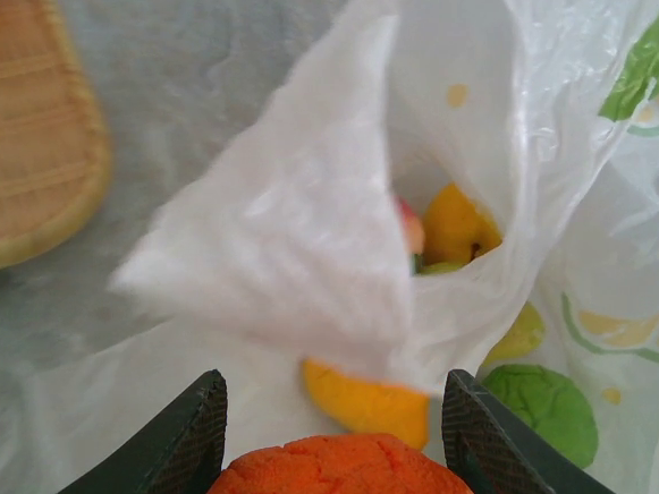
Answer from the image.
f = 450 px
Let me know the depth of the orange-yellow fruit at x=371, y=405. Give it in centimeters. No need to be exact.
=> The camera is 21 centimeters from the orange-yellow fruit at x=371, y=405.
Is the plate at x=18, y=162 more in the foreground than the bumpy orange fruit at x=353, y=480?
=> No
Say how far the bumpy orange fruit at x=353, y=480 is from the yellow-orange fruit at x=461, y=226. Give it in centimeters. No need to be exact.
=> About 24 centimeters, straight-line.
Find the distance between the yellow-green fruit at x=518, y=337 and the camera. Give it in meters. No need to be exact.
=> It's about 0.23 meters away.
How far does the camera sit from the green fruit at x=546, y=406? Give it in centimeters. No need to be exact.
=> Estimated at 26 centimeters.
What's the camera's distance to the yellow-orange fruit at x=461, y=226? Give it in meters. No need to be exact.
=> 0.29 meters from the camera.
